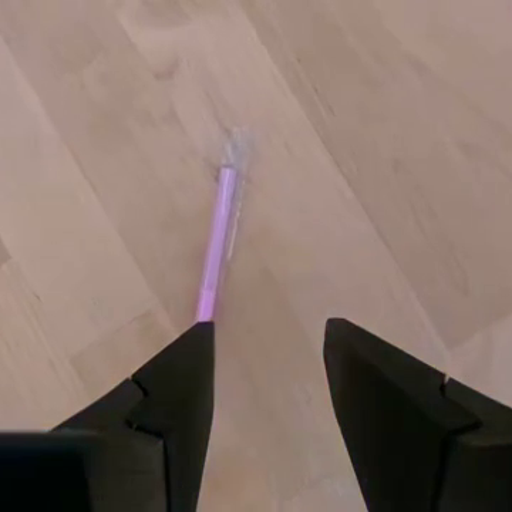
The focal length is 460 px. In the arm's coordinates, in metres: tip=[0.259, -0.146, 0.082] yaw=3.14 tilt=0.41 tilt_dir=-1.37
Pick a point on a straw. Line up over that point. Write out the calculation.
Straw: at (215, 245)
Where the gripper would land: (265, 313)
Offset right in the image ≈ -0.020 m
Offset up in the image ≈ 0.028 m
Image right, in the arm's axes = (cos(yaw), sin(yaw)) = (cos(3.14), sin(3.14)) = (-1.000, 0.002)
Image up, in the arm's axes = (-sin(yaw), cos(yaw)) = (-0.002, -1.000)
Move = offset right × image right + offset up × image up = -0.020 × (-1.000, 0.002) + 0.028 × (-0.002, -1.000) = (0.020, -0.028) m
New position = tip + move = (0.259, -0.146) + (0.020, -0.028) = (0.279, -0.174) m
Length of the move = √(0.020² + (-0.028)²) = 0.034 m
Already lined up (within 0.02 m)? 0.034 ≥ 0.02, so no
